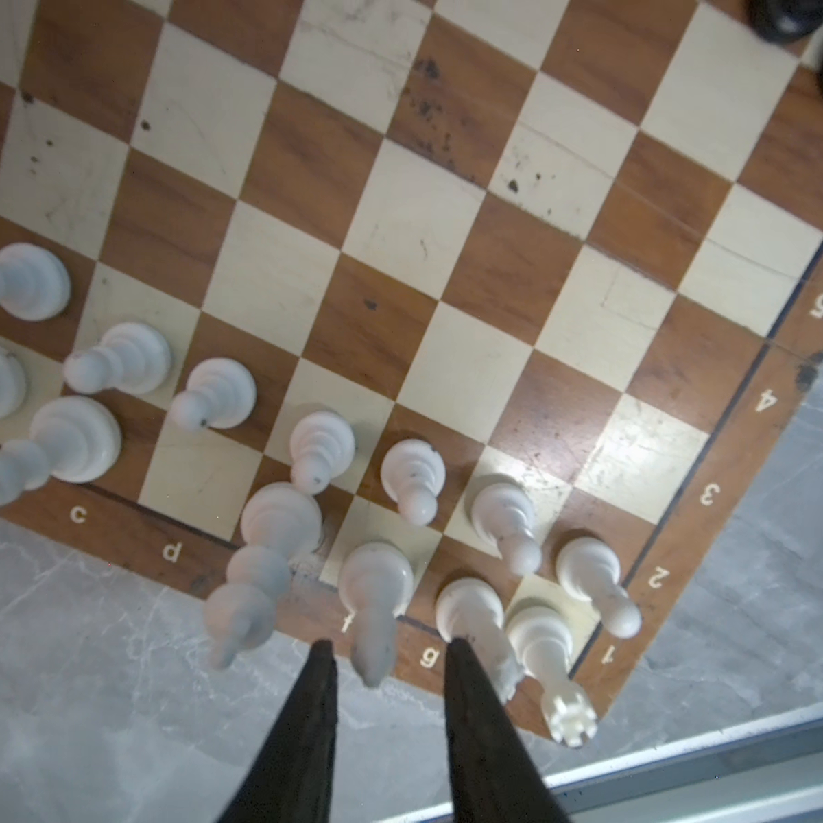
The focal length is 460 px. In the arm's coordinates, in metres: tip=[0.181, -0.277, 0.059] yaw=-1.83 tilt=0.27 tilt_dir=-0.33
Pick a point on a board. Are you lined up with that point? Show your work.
Board: at (534, 232)
Spot straight below the gripper: (388, 670)
Error right in the picture ≈ 0.036 m
Error up in the picture ≈ 0.084 m
Picture right, in the arm's axes = (cos(yaw), sin(yaw)) = (cos(-1.83), sin(-1.83)) = (-0.256, -0.967)
Picture up, in the arm's axes = (-sin(yaw), cos(yaw)) = (0.967, -0.256)
Move = error right × picture right + error up × picture up = 0.036 × (-0.256, -0.967) + 0.084 × (0.967, -0.256) = (0.072, -0.056) m
Target = tip + move = (0.181, -0.277) + (0.072, -0.056) = (0.253, -0.333) m
Length of the move = √(0.072² + (-0.056)²) = 0.091 m
Lined up (within 0.02 m)? 0.091 ≥ 0.02, so no
